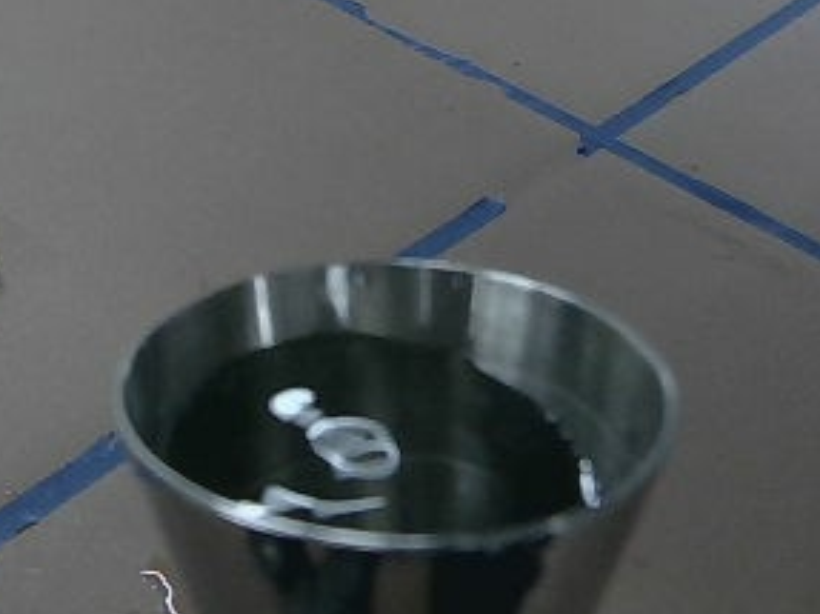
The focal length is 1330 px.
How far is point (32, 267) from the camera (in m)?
0.445
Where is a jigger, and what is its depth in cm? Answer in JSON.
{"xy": [401, 461], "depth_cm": 14.4}
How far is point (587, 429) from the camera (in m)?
0.127
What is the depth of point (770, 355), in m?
0.443
